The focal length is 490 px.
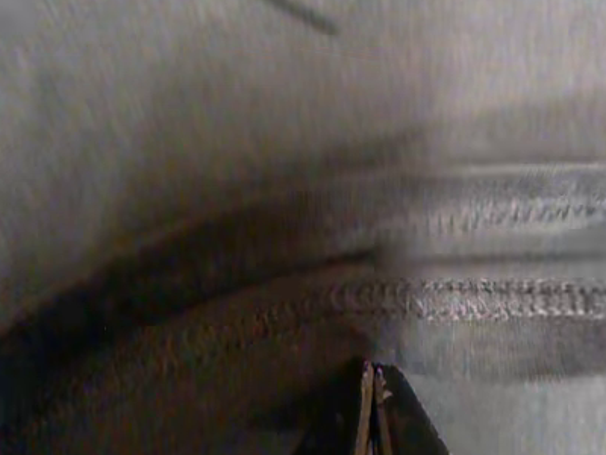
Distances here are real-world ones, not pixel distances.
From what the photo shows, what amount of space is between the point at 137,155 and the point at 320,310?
53 mm

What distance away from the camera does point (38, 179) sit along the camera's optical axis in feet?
0.374

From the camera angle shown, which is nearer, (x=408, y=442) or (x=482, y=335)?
(x=408, y=442)

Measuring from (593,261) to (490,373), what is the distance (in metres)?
0.037

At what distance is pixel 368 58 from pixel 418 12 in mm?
16

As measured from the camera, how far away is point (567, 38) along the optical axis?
0.352 feet

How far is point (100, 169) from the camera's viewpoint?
11.3 centimetres

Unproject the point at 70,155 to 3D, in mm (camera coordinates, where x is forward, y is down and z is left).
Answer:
(113, -16, 49)

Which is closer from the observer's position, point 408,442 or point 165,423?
point 408,442

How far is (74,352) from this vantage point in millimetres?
117

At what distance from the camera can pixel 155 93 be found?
0.365 ft

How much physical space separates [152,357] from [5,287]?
0.034 m

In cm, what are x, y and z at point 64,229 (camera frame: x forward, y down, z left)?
(11.5, 0.0, 5.1)

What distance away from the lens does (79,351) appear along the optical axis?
0.384 ft

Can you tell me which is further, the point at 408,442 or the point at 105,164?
the point at 105,164

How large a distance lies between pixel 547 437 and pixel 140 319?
100 mm

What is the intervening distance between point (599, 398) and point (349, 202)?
7.9 cm

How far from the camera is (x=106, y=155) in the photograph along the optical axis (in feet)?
0.370

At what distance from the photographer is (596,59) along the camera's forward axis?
10.8 centimetres

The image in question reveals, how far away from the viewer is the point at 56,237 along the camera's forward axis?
11.5 centimetres

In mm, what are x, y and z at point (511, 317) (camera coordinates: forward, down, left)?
(112, 22, -50)
